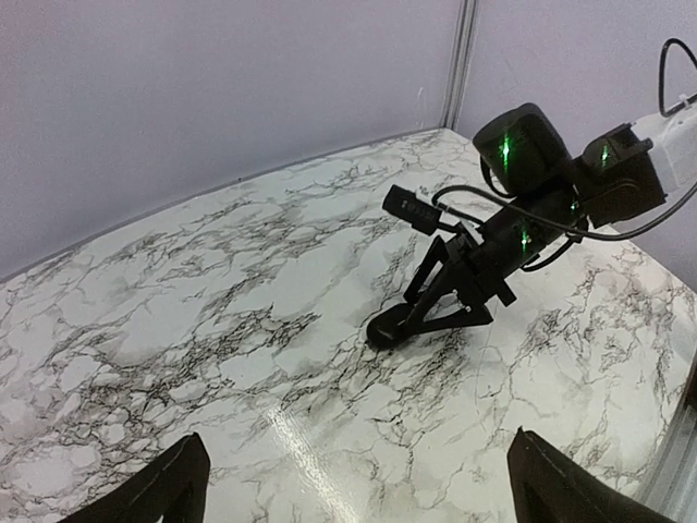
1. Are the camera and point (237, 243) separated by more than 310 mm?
Yep
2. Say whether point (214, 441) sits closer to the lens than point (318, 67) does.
Yep
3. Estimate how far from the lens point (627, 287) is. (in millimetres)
About 465 mm
